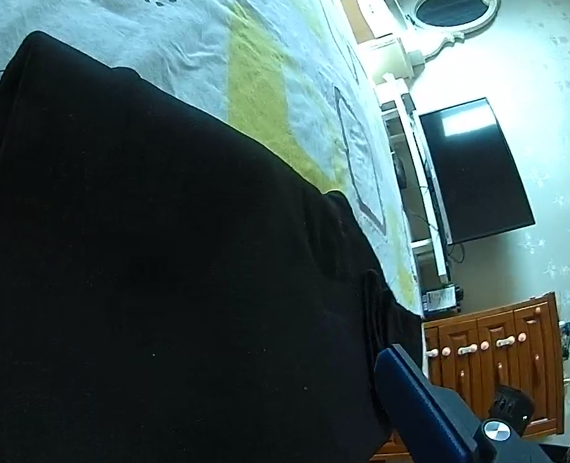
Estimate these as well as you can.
Q1. Locate a wooden cabinet with one point.
A1. (501, 362)

Q2. Which one is more distant from the lens: the surface at (541, 304) or the surface at (337, 242)?
A2. The surface at (541, 304) sits farther back.

Q3. Which is farther away in this picture, the surface at (464, 10) or the surface at (120, 224)?
A3. Probably the surface at (464, 10).

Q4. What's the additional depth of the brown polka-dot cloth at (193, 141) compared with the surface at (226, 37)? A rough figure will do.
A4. I can't answer that: there isn't a brown polka-dot cloth in the photo.

Q5. Point to the dark TV.
A5. (477, 172)

